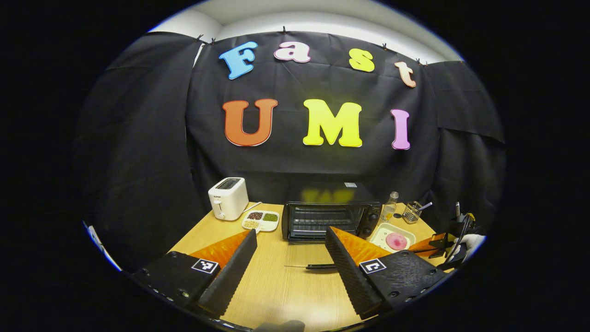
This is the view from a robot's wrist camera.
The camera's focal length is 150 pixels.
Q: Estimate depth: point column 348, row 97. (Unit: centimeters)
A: Depth: 69.7 centimeters.
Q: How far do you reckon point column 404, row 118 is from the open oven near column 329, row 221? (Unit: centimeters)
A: They're about 81.3 centimeters apart.
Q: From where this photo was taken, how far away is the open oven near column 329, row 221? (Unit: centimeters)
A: Depth: 52.3 centimeters.
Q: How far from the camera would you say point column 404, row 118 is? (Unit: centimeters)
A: I'd estimate 66.9 centimeters.
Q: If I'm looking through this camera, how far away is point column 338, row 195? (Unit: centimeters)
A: 46.1 centimeters.
